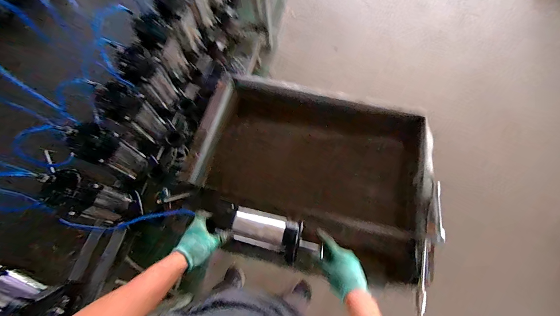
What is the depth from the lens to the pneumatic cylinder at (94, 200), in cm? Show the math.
Edges: (36, 175), (131, 219)
Real size across the view ≈ 27.1 cm
Apparent size = √((131 − 36)² + (219 − 175)²) = 105 px
Focal length ≈ 250 px
Depth = focal length × real size ÷ apparent size = 250 × 27.1 ÷ 105 = 64.5 cm
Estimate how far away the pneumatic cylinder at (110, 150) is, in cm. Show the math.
Edges: (63, 129), (148, 162)
Real size across the view ≈ 25.2 cm
Apparent size = √((148 − 63)² + (162 − 129)²) = 91 px
Depth = focal length × real size ÷ apparent size = 250 × 25.2 ÷ 91 = 69.2 cm
